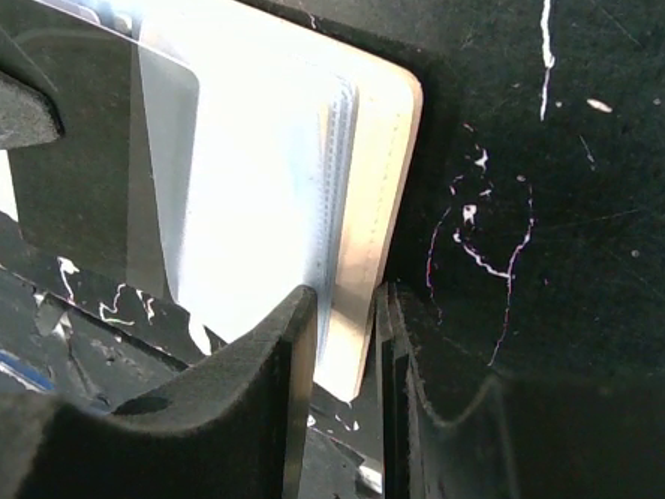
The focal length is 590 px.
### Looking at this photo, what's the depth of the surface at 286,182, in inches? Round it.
5 inches.

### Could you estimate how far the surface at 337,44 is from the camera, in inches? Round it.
5 inches.

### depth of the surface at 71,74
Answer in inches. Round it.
6 inches.

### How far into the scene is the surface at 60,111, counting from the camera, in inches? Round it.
6 inches.

